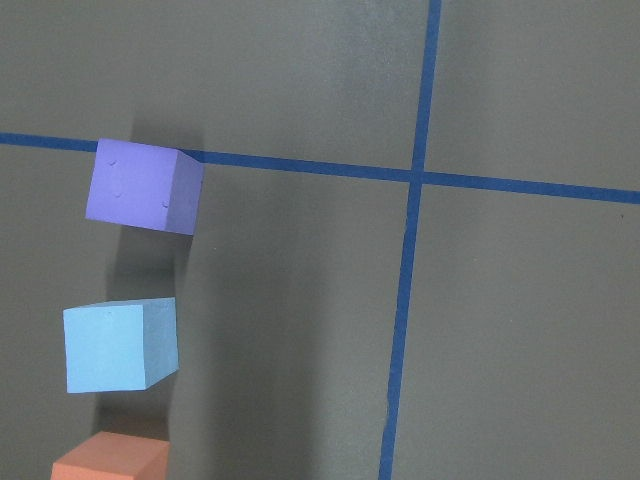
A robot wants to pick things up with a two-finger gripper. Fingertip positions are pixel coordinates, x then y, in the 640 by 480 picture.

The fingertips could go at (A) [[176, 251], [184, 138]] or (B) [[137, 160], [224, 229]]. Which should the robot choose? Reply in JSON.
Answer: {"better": "A", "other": "finger_hits_object"}

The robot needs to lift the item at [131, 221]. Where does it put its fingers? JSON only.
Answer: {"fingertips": [[148, 140], [149, 240]]}

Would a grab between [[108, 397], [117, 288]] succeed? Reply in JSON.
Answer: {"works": true}

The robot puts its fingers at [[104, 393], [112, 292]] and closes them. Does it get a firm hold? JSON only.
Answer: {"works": true}

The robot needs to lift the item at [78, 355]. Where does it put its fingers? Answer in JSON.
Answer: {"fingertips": [[84, 300], [166, 384]]}

